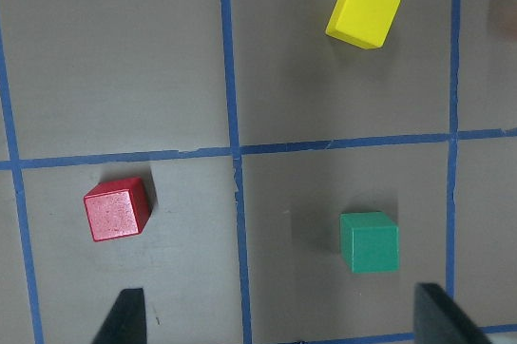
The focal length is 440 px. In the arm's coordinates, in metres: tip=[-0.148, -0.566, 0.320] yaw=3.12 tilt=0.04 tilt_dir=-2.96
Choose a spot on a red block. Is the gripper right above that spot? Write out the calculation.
Red block: at (118, 209)
Spot straight below the gripper: (244, 158)
Error right in the picture: about -0.128 m
Error up in the picture: about -0.041 m
Picture right, in the arm's axes = (cos(yaw), sin(yaw)) = (cos(3.12), sin(3.12)) = (-1.000, 0.022)
Picture up, in the arm's axes = (-sin(yaw), cos(yaw)) = (-0.022, -1.000)
Move = error right * picture right + error up * picture up = -0.128 * (-1.000, 0.022) + (-0.041) * (-0.022, -1.000) = (0.129, 0.038) m
New position = tip + move = (-0.148, -0.566) + (0.129, 0.038) = (-0.019, -0.528) m
Distance to move = sqrt(0.129^2 + 0.038^2) = 0.134 m
Lined up (within 0.02 m)? 0.134 >= 0.02, so no
